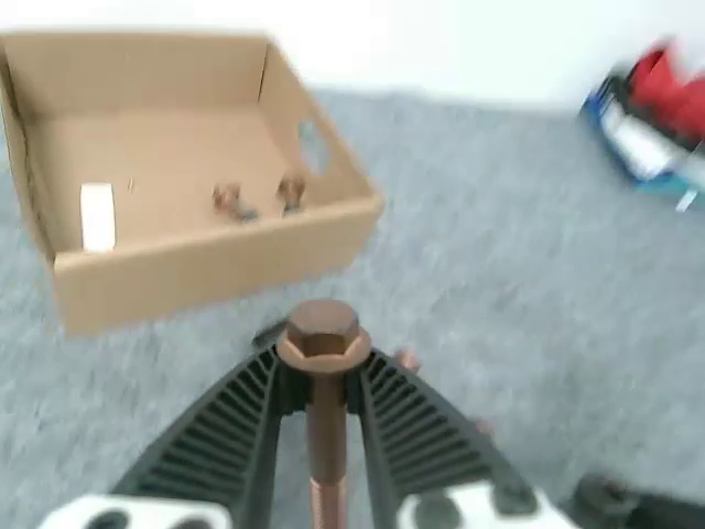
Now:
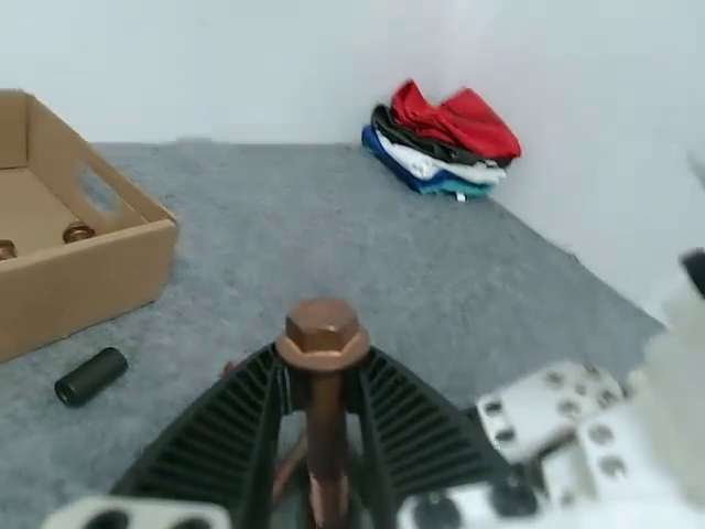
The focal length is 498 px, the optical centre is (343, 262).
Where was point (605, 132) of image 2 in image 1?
out of view
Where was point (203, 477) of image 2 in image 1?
on the gripper
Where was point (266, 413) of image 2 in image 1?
on the gripper
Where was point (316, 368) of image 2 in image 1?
moved
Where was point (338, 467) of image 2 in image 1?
on the gripper
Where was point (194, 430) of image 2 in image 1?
on the gripper
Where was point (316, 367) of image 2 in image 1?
moved
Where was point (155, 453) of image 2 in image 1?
on the gripper
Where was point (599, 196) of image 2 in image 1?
out of view
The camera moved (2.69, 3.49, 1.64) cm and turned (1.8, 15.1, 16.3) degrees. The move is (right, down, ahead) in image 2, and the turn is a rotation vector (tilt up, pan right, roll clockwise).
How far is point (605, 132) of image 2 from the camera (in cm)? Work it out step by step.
Same point in image 1: out of view, so can't triangulate
Depth by eye ≈ 61.6 cm
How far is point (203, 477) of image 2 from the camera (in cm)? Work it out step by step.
Same point in image 1: it moves with the camera, so can't triangulate
Depth by eye ≈ 8.5 cm
